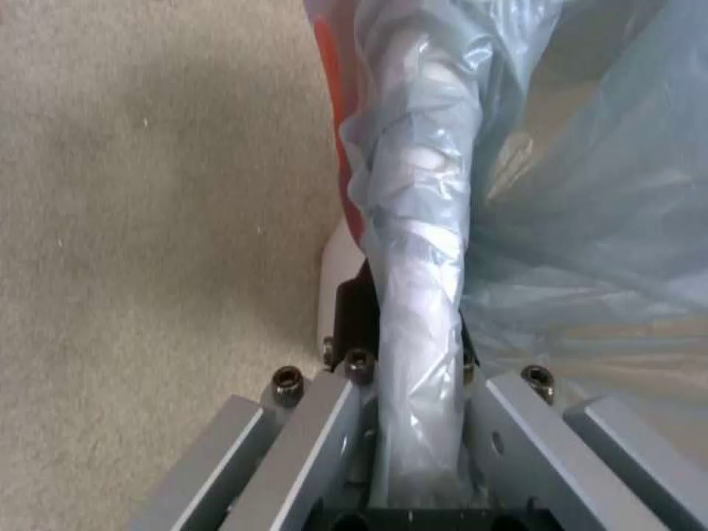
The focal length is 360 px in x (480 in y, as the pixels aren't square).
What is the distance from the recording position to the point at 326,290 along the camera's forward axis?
31.8 centimetres

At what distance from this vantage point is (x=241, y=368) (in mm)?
297

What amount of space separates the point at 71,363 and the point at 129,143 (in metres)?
0.132

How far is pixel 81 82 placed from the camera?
275mm

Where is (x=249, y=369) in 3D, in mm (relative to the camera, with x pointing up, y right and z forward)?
(-64, -87, 299)

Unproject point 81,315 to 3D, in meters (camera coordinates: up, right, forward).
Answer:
(-0.027, -0.204, 0.267)

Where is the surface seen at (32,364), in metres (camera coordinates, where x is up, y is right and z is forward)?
(-0.053, -0.232, 0.257)

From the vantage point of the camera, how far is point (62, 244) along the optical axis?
26.6 centimetres

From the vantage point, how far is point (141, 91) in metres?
0.287

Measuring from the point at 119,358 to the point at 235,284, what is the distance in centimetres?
9.4

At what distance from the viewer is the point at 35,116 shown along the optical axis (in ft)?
0.872

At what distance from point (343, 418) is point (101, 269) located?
0.268m

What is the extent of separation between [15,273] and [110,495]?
0.140 metres

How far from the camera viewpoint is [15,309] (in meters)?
0.256

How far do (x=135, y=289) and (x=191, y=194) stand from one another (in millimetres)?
70

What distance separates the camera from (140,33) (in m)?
0.289

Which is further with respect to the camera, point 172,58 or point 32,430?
point 172,58

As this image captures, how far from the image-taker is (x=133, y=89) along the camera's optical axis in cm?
28.5

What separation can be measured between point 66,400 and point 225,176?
0.560 feet
